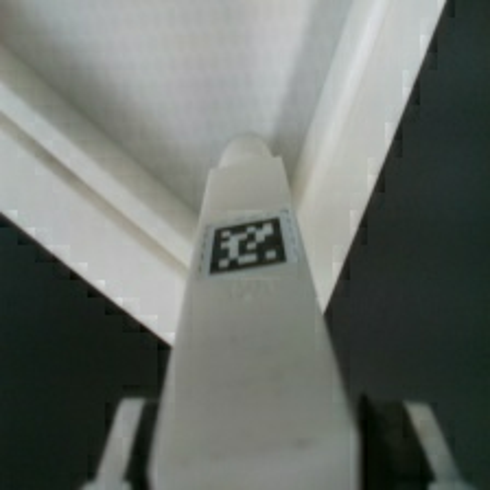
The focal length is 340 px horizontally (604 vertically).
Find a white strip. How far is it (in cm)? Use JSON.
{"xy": [27, 99], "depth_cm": 14.8}
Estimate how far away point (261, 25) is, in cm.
16.4
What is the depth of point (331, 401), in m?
0.056
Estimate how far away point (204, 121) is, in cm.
17.2
